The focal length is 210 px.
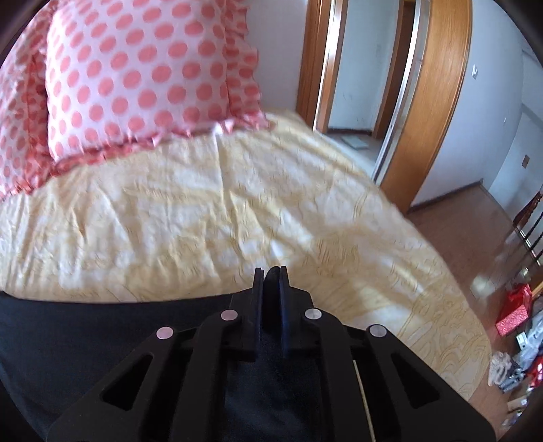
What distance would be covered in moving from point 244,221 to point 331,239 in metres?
0.074

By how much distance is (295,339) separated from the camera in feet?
0.212

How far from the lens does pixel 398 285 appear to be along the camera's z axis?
0.458 feet

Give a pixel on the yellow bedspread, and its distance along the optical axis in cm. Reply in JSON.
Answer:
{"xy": [203, 211], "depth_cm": 18.0}

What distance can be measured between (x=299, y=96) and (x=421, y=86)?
3.199 feet

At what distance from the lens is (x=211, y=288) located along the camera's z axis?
0.131 m

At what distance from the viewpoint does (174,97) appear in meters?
0.245

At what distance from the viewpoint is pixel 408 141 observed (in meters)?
1.025

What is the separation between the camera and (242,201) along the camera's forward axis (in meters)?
0.190

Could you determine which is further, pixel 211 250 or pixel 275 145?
pixel 275 145

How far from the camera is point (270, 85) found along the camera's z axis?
1.408 feet

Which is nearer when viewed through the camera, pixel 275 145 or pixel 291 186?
pixel 291 186

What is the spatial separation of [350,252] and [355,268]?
0.016 metres

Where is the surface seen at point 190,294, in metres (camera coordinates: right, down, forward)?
(-0.054, 0.049, 0.126)

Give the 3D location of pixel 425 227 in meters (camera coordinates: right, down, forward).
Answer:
(1.111, 0.046, 1.212)

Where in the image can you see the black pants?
[85, 327]

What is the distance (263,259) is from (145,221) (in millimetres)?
114

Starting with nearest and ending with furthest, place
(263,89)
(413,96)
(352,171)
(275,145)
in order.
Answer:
(352,171) < (275,145) < (263,89) < (413,96)

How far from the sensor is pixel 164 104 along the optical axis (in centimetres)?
24.4
